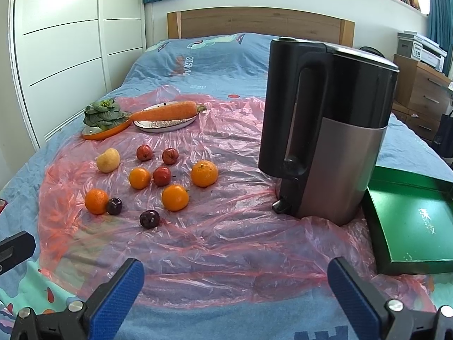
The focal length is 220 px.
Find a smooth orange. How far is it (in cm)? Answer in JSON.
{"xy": [139, 177], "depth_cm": 34.2}
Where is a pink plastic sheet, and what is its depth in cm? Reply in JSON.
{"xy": [225, 249], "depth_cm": 25.5}
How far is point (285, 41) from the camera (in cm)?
14.1
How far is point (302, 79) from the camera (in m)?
0.199
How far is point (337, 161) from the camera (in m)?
0.232
